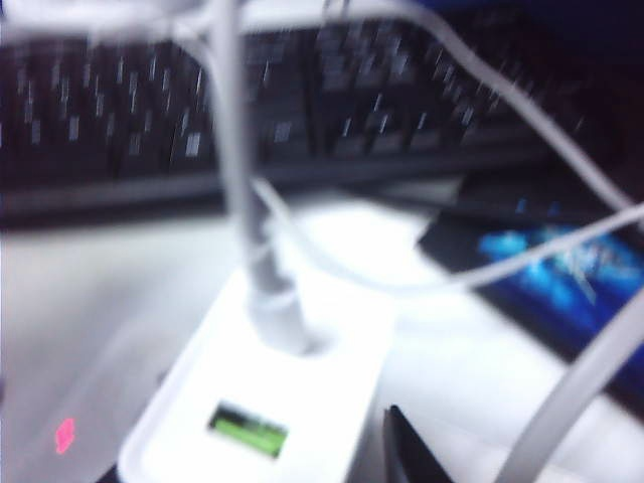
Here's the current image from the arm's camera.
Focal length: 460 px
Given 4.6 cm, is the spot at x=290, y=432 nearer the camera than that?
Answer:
no
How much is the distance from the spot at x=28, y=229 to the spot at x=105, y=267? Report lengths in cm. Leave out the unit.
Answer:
5.3
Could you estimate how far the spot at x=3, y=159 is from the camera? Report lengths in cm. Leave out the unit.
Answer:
22.3
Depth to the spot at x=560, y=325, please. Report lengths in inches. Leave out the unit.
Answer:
6.9
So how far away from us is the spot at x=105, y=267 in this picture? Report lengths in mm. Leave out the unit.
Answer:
214
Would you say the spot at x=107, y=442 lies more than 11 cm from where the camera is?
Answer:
yes
